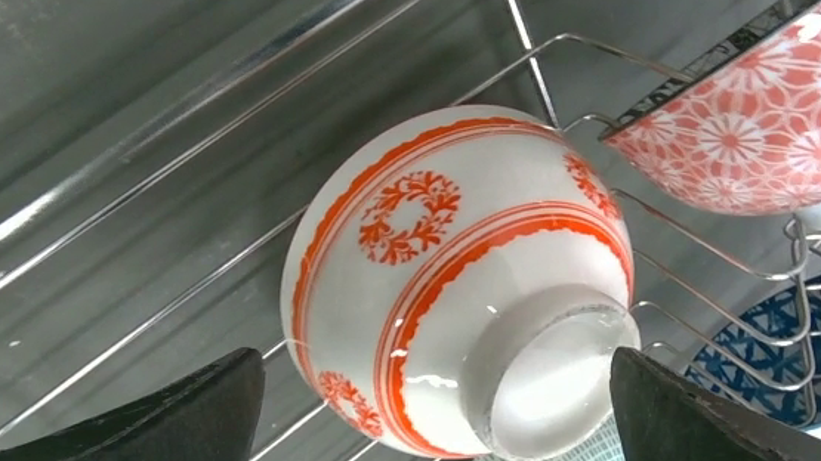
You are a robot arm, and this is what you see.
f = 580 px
### What is the current distance between the fingertips and the dish rack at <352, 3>?
Around 106mm to the dish rack.

### Test item: indicate whether the coral-patterned bowl at <806, 127> is located left or right of the gripper.
I'd say right.

### Advance the TCP 40mm along its approach direction: would it remain short of the coral-patterned bowl at <806, 127>? (Y/N)
N

